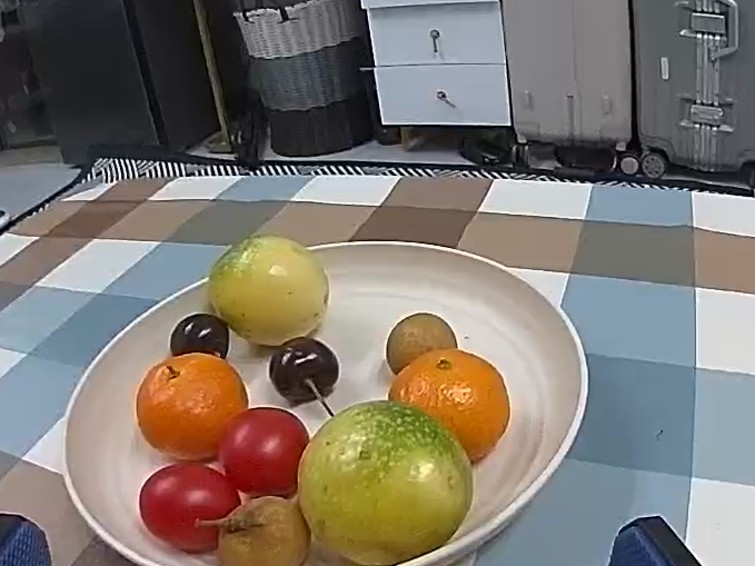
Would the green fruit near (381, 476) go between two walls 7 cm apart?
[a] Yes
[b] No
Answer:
a
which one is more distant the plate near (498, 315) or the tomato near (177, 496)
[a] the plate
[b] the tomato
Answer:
a
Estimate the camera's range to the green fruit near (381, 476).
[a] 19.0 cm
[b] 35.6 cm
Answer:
a
